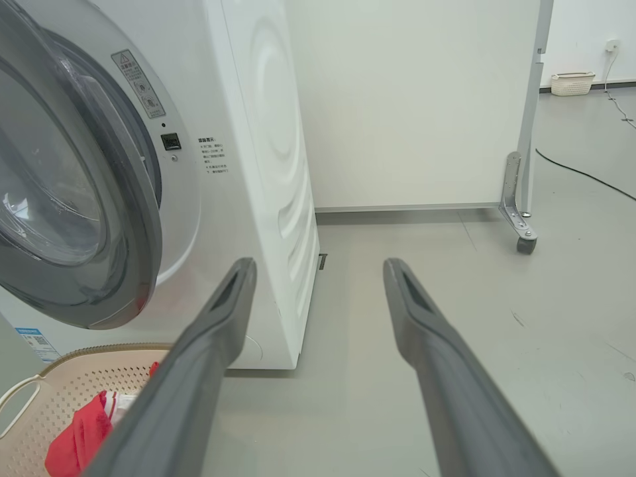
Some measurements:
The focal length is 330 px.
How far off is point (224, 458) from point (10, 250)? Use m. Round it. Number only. 0.47
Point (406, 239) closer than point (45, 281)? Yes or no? no
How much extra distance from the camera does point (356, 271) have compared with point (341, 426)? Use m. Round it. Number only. 0.36
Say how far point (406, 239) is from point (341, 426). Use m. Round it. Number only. 0.60
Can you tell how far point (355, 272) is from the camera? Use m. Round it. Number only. 0.87
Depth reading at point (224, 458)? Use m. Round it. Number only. 0.49
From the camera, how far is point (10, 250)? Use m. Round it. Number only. 0.48
